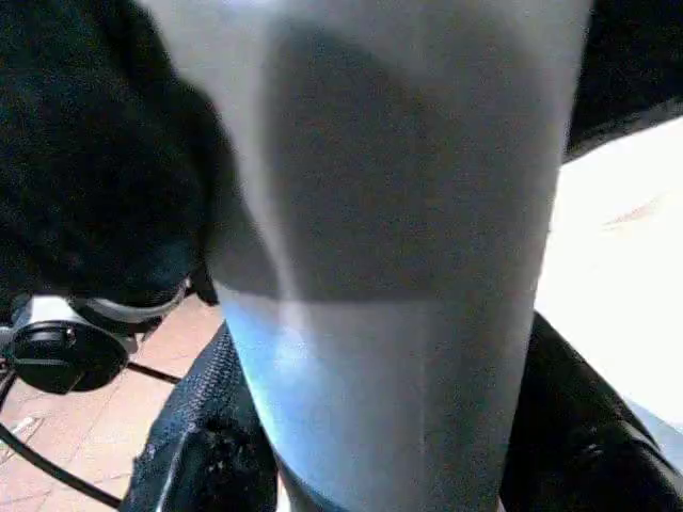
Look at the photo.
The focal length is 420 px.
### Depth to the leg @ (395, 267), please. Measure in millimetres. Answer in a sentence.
I'd say 45 mm.

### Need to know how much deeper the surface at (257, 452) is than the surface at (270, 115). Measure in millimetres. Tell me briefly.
Something like 30 mm.

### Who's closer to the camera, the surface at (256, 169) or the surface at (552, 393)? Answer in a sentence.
The surface at (256, 169) is in front.

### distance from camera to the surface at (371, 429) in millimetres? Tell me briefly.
Somewhere near 57 mm.

